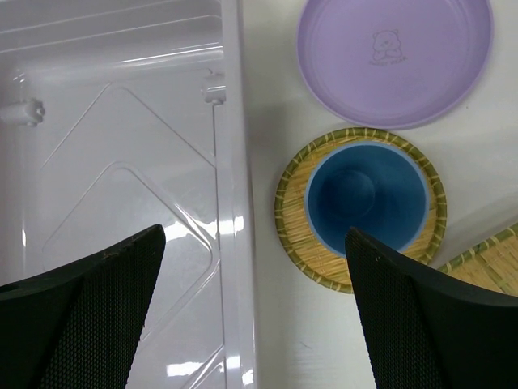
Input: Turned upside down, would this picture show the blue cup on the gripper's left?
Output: yes
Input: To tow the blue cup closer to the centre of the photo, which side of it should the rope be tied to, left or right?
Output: left
